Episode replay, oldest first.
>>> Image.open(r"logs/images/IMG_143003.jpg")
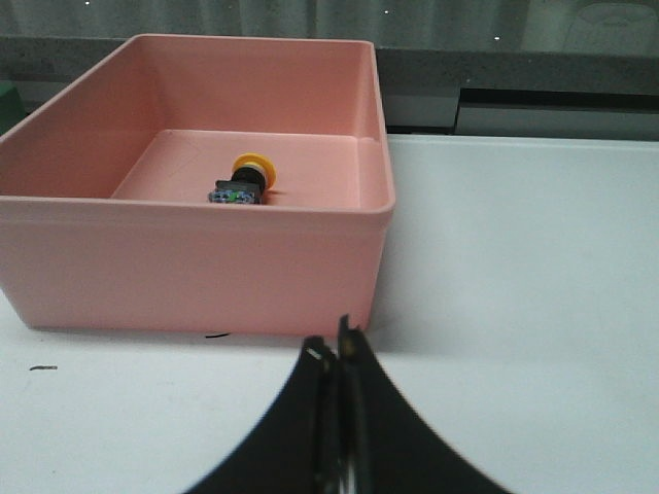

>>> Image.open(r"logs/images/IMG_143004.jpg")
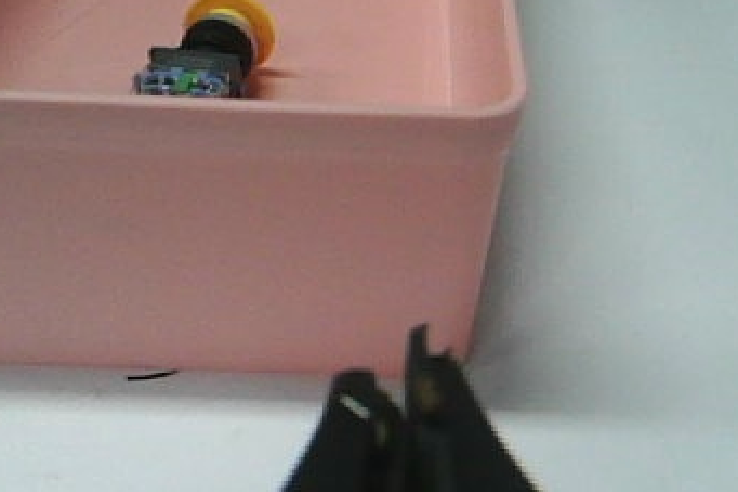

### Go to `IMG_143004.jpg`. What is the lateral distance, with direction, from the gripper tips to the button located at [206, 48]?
For the fingers to line up with the button located at [206, 48], the hand should shift 7.3 centimeters to the left.

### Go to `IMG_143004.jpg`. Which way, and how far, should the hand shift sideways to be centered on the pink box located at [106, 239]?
Laterally, the pink box located at [106, 239] lies away from the gripper tips by 7.6 centimeters to the left.

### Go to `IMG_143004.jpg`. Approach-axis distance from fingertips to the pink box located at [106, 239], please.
Projected onto the approach axis, the distance from the fingertips to the pink box located at [106, 239] comes to 15.8 centimeters.

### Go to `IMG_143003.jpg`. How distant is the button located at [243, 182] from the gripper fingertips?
Distance from the fingertips to the button located at [243, 182]: 30.5 centimeters.

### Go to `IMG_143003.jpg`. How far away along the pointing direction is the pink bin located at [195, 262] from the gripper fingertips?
The approach-axis offset between the TCP and the pink bin located at [195, 262] is 15.6 centimeters.

